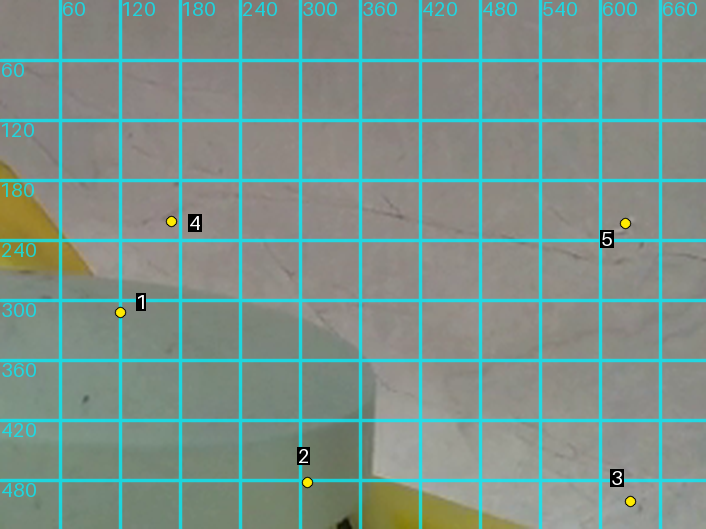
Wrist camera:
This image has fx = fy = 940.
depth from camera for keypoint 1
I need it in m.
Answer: 0.077 m
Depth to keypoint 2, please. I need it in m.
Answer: 0.064 m
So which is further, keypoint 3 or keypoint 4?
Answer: keypoint 4
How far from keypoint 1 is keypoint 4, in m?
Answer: 0.237 m
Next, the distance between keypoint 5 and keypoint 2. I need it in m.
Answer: 0.213 m
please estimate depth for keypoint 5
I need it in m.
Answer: 0.262 m
